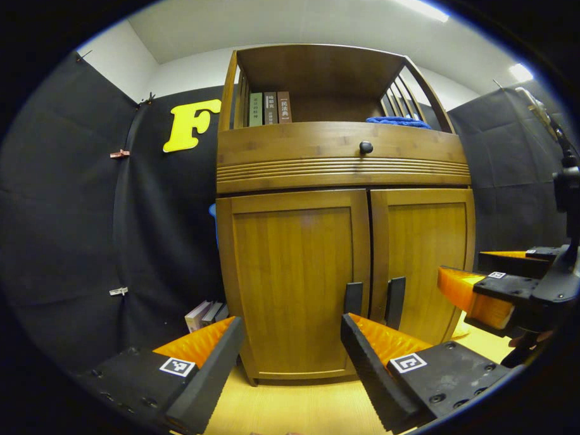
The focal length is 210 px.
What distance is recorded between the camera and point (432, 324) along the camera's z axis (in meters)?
0.337

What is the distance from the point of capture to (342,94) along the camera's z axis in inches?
29.64

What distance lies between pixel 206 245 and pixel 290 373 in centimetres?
64.5

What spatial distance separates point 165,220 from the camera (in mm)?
783

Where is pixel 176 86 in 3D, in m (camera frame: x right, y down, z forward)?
(-0.707, -0.942, 0.860)

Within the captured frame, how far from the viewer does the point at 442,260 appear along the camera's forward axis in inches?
13.49

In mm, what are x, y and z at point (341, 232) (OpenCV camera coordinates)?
(95, 32, 364)

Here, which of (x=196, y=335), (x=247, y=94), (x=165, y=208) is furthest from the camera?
(x=165, y=208)

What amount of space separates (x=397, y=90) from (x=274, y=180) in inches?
29.68

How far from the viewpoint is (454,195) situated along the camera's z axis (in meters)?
0.341

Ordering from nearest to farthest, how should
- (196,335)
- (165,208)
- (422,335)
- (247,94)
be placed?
(196,335) → (422,335) → (247,94) → (165,208)

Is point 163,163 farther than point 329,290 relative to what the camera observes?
Yes

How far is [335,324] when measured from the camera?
36.0cm

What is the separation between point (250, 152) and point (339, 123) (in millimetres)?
194

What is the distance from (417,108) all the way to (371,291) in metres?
0.644

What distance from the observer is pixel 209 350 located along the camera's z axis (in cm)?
8.8

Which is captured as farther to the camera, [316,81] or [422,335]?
[316,81]

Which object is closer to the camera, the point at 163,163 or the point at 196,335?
the point at 196,335

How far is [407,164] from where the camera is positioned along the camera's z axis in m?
0.351

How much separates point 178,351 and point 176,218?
838mm

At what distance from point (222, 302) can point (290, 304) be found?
392 mm

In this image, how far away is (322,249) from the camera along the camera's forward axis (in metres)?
0.364

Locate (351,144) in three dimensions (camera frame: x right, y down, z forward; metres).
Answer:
(0.120, -0.165, 0.363)
